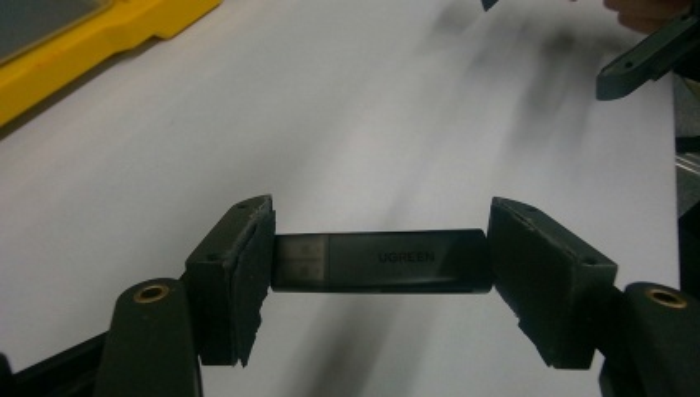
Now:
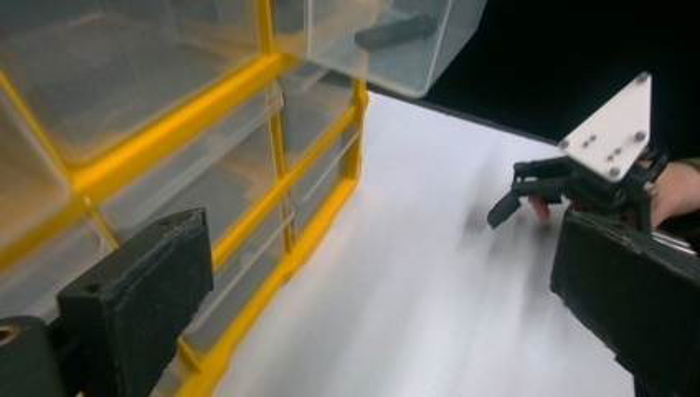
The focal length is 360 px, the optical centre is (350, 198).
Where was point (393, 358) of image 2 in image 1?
[288, 176]
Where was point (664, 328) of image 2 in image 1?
on the gripper
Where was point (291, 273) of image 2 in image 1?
[130, 39]
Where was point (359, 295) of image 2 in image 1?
[250, 89]
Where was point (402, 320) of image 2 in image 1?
[315, 127]
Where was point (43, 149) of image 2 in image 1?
out of view
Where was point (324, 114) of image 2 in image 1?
out of view
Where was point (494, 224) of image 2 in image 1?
[486, 1]
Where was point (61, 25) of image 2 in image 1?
out of view
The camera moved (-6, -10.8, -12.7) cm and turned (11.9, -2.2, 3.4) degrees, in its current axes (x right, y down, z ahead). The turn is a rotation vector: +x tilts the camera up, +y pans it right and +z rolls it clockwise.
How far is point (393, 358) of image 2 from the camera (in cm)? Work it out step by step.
Same point in image 1: (288, 176)
Lens distortion: small
Without the rotation = (288, 176) rotated by (-11.9, 2.2, -3.4) degrees = (303, 254)
Shift in y = 254 - 358 = -104 px
Pixels from centre = 254 - 198 = 56 px
Depth = (focal length * move down - pixels from centre * move ahead) / shift = (360 * (-10.8) - 56 * (-12.7)) / (-104) = (-3888 - (-711.2)) / (-104) = -3176.8 / (-104) = 30.5 cm
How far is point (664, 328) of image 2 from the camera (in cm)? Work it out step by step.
Same point in image 1: it moves with the camera, so can't triangulate
Estimated depth ~ 6.5 cm
